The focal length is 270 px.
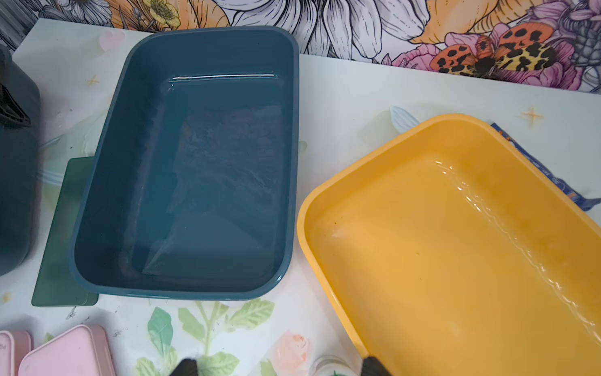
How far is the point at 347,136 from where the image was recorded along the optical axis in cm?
40.7

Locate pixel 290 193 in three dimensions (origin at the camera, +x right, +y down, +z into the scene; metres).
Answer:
(-0.012, 0.007, 0.293)

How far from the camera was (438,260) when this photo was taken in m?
0.329

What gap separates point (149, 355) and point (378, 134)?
40.0cm

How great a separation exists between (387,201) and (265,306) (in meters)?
0.195

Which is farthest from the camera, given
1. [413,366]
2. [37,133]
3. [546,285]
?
[37,133]

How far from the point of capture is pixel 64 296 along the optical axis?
311mm

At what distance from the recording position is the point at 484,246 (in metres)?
0.335

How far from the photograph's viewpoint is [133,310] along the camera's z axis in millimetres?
311

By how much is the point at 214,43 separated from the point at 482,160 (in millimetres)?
395

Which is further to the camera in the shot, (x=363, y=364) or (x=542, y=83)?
(x=542, y=83)

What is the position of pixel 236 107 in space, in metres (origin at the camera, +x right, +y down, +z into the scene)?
(-0.102, -0.115, 0.426)

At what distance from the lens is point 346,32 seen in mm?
454

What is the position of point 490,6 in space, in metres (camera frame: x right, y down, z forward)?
(0.239, -0.214, 0.389)

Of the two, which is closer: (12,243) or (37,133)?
(12,243)

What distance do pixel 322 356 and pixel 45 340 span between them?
1.107 ft

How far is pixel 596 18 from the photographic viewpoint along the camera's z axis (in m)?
0.376

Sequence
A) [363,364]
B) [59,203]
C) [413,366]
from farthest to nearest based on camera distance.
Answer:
[59,203] → [413,366] → [363,364]

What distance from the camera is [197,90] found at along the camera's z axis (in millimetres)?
441

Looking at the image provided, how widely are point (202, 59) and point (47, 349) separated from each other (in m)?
0.415

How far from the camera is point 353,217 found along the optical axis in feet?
1.149

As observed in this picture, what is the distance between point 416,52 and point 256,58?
0.812 ft

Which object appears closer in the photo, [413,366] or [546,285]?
[413,366]
